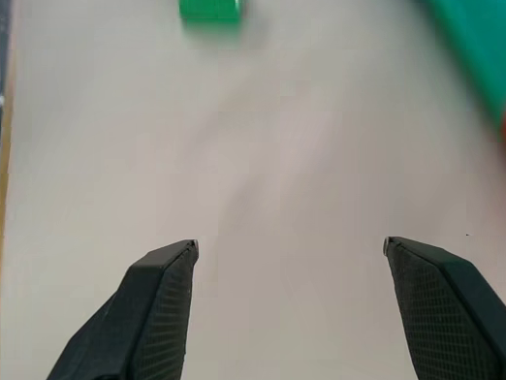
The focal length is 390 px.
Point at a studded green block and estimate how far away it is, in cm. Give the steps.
Location: (205, 6)
Endpoints: (179, 6), (242, 6)
Size in the image = 242 - 179 = 63 px
True size ≈ 3.4 cm
Distance from the camera = focal length · true size / size in the image = 390 · 3.4 / 63 = 21.0 cm
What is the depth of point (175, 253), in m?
0.085
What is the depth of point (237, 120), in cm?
18.7
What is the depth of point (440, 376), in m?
0.072
